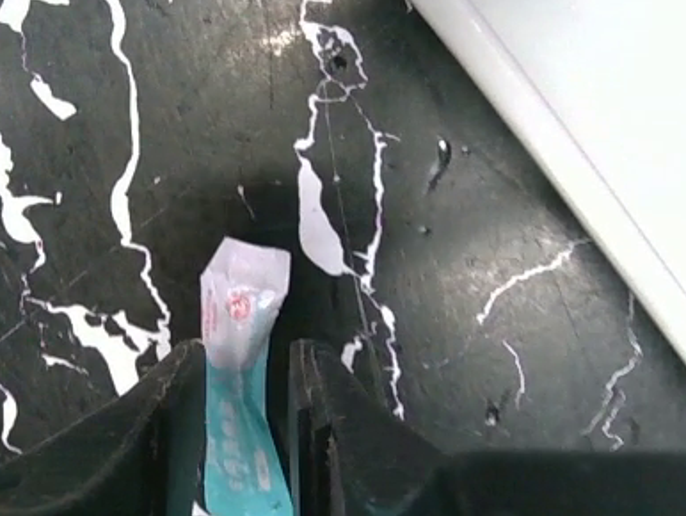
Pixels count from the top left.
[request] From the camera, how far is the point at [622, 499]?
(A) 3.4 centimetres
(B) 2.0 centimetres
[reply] A
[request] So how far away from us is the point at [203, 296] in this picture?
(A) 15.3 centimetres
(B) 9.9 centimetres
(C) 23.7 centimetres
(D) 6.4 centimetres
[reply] A
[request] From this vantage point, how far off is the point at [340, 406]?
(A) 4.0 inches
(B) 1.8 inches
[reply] A
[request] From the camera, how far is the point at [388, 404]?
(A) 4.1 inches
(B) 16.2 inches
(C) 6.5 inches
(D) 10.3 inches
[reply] C
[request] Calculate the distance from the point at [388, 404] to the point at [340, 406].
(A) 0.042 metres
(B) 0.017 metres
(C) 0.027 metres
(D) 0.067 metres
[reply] D
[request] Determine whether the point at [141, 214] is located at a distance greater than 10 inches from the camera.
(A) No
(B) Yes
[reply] A
